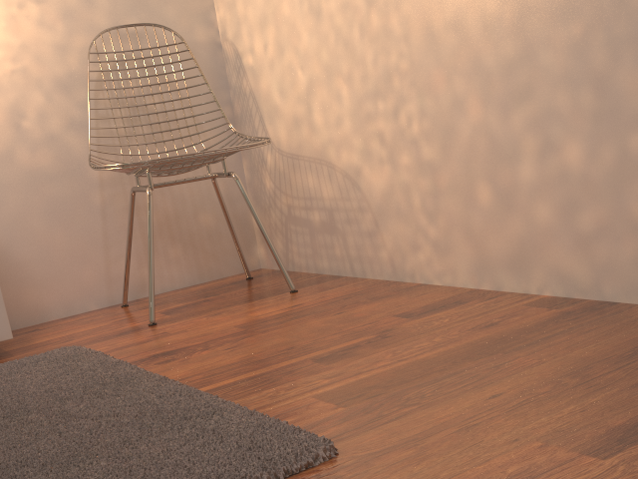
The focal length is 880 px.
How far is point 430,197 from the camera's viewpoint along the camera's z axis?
2.44 metres

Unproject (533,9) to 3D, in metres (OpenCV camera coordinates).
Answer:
(0.48, -0.50, 2.02)

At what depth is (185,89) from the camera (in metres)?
3.19

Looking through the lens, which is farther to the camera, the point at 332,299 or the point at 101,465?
the point at 332,299

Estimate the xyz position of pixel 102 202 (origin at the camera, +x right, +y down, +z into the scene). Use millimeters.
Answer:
(-732, -123, 3027)

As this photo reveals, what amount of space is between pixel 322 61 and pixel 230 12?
0.57m

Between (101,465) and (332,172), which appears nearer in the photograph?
(101,465)

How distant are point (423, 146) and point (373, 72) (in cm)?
28

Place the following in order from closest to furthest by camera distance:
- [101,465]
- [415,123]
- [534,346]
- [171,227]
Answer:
[101,465], [534,346], [415,123], [171,227]

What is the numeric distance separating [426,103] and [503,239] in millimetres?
429

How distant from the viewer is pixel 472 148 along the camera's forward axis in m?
2.26

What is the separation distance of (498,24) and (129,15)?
1.45 m

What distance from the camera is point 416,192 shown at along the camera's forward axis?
2.49 metres

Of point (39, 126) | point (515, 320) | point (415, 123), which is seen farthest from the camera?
point (39, 126)

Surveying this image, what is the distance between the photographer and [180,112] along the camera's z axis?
3.18 m

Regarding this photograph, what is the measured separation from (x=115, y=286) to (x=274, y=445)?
185 centimetres

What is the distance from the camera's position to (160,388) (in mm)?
1762

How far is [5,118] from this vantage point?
2860mm

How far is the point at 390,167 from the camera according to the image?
2564 mm

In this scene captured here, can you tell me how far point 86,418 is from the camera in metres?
1.64

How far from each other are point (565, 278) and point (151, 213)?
4.01ft

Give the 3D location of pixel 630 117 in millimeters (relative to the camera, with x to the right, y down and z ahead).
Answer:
(644, -250, 1848)

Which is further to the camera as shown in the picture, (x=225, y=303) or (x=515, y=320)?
(x=225, y=303)
